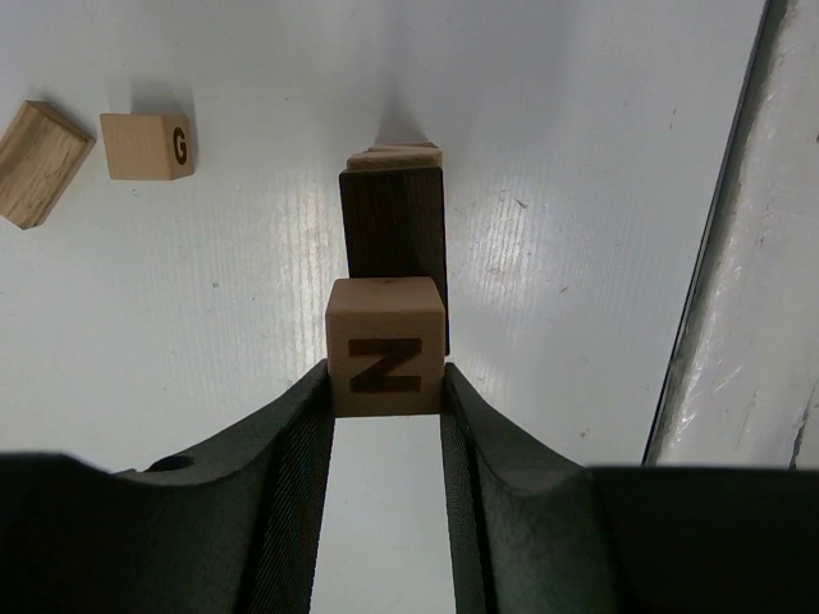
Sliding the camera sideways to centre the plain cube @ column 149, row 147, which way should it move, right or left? left
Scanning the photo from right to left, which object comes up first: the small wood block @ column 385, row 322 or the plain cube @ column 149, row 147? the small wood block
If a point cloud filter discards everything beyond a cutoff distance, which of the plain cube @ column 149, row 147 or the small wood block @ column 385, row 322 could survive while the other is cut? the small wood block
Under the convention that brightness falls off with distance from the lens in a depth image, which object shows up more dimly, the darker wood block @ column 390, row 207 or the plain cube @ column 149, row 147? the plain cube
